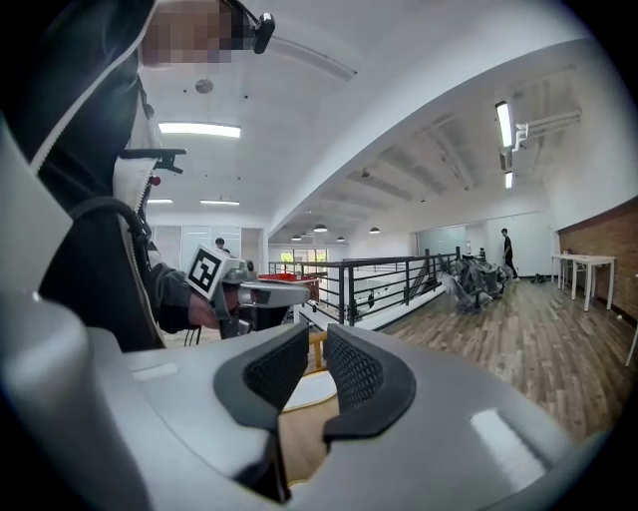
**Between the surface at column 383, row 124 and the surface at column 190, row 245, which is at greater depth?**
The surface at column 190, row 245

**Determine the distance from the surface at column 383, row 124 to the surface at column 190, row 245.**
618 centimetres

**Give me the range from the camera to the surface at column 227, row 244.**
495 centimetres

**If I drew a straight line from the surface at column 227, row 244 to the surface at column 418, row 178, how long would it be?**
685 centimetres

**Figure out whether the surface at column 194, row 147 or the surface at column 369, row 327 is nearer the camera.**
The surface at column 369, row 327

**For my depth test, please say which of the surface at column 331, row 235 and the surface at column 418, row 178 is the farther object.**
The surface at column 331, row 235

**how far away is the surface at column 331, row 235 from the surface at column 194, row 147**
549 centimetres

